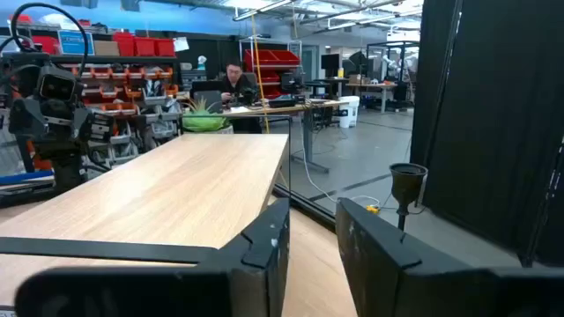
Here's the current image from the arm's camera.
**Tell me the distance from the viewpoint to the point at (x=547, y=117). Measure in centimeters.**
That's 152.3 centimeters.

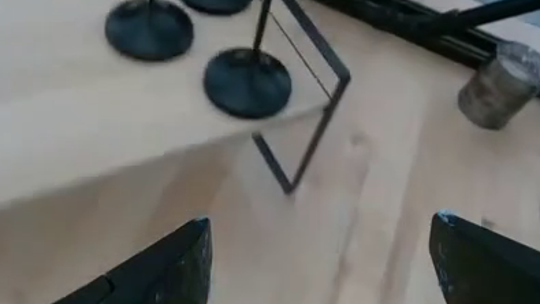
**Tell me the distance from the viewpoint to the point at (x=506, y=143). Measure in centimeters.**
That's 57.4 centimeters.

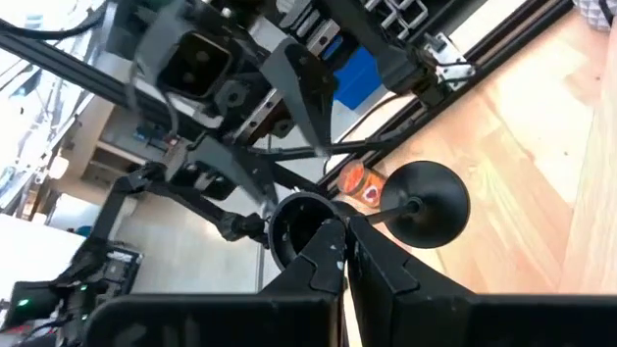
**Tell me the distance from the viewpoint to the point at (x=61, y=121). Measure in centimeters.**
That's 492.0 centimeters.

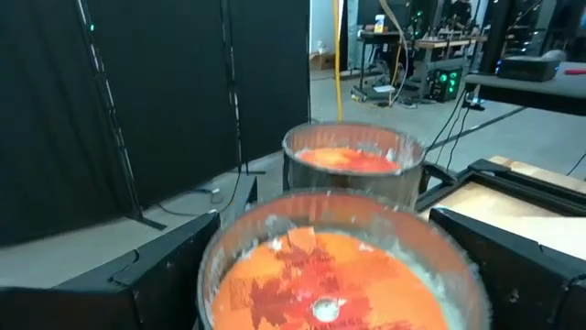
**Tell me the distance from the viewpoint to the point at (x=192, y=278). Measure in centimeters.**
That's 8.6 centimeters.

